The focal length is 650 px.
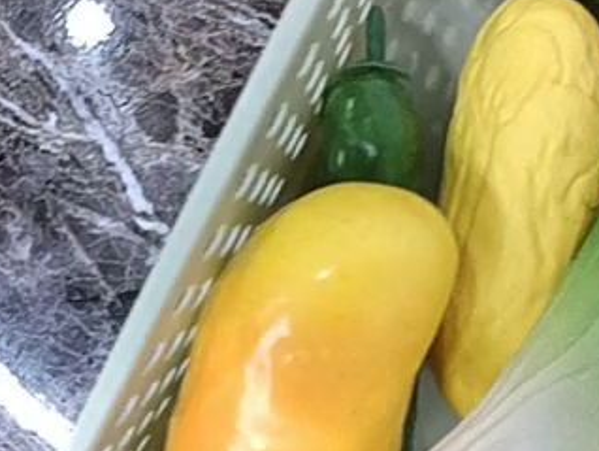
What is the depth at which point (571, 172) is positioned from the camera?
15.3 centimetres

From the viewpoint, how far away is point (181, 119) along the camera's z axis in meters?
0.209

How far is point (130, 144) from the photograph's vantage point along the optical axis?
0.690ft

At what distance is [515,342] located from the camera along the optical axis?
0.162 m

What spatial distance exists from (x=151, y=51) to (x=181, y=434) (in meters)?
0.127

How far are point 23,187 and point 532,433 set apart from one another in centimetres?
17.9

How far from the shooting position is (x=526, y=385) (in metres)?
0.139

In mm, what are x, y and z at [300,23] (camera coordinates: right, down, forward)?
(1, -40, 123)

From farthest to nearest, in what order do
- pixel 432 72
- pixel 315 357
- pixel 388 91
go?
pixel 432 72 > pixel 388 91 > pixel 315 357

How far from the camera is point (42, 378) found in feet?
0.703

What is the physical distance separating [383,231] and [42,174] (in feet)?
0.425

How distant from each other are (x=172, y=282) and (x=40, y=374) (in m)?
0.119

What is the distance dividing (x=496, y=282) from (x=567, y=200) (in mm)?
28

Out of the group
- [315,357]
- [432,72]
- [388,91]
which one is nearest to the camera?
[315,357]

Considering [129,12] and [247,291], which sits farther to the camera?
[129,12]

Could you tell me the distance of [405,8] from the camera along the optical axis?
7.99 inches

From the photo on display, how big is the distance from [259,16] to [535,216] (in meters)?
0.111

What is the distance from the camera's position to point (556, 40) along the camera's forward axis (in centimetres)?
15.8

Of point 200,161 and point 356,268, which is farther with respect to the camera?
point 200,161

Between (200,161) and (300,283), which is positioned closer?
(300,283)

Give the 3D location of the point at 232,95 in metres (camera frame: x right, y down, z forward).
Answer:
(-0.022, -0.043, 0.208)

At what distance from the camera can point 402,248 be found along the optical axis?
0.143m

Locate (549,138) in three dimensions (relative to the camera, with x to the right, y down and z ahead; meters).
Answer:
(0.063, -0.021, 0.154)
